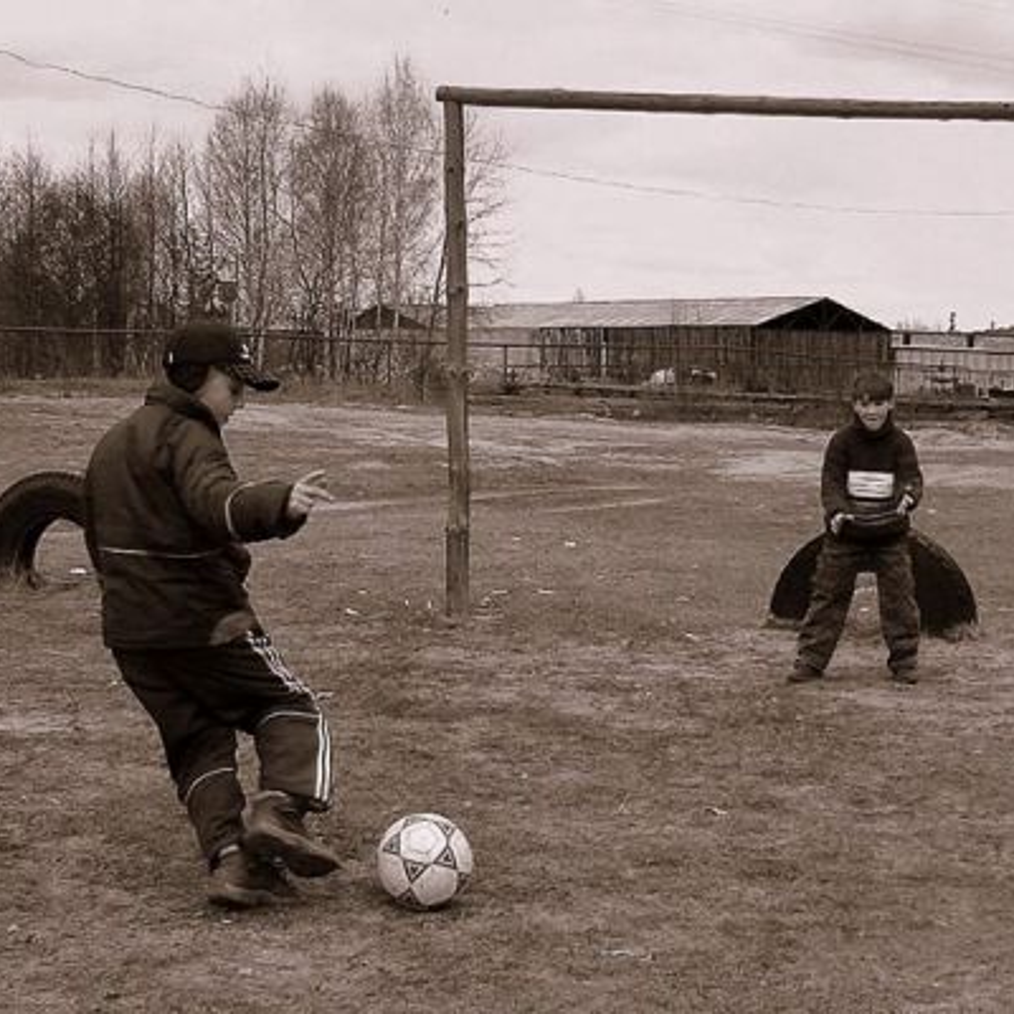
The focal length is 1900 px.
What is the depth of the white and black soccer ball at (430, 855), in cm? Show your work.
Edge pixels: (374, 861), (474, 861)
Real size ≈ 29.6 cm
Size in the image = 474 - 374 = 100 px
Depth = focal length × real size / size in the image = 1900 × 29.6 / 100 = 562.4 cm
